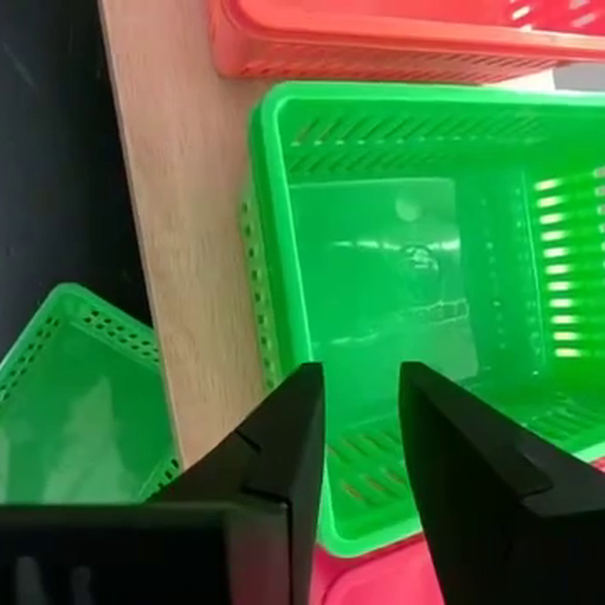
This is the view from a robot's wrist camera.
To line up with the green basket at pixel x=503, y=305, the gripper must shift right.
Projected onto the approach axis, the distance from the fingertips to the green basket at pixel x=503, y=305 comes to 126 mm.
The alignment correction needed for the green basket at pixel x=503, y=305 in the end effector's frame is 65 mm to the right and 30 mm down.
